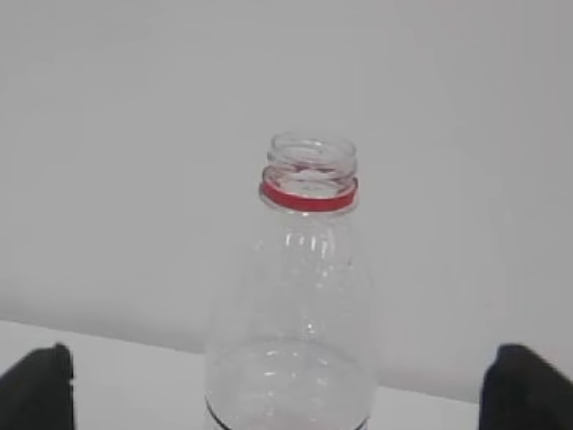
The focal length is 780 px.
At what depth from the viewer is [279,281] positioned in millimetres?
262

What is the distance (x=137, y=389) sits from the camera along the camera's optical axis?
1.582 ft

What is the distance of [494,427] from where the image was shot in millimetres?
112

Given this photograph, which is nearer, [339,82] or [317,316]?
[317,316]

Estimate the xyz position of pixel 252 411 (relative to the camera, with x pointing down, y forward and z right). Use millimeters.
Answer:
(68, 271, -12)

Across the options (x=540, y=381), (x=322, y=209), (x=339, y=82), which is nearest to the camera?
(x=540, y=381)

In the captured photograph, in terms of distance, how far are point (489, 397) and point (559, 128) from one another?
0.338 m

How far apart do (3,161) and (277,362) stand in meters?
0.298

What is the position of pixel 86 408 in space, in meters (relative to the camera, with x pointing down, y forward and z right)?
(0.114, 0.462, -0.118)

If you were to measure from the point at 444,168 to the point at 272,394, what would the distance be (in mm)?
217

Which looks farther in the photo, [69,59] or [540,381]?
[69,59]

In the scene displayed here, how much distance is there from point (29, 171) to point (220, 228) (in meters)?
0.128

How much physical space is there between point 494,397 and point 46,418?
62 mm

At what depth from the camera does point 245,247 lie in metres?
0.491

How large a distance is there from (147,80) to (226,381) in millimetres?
230

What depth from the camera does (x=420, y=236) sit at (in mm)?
466

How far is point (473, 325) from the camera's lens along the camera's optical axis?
0.487 m

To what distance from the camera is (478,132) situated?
0.432 m

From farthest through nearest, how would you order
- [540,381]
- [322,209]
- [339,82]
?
[339,82], [322,209], [540,381]

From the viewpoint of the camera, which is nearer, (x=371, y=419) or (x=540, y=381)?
(x=540, y=381)

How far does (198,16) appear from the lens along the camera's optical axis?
431 mm

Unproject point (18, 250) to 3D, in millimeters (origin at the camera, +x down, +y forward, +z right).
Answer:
(24, 528, -181)

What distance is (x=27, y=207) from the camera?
51.1cm
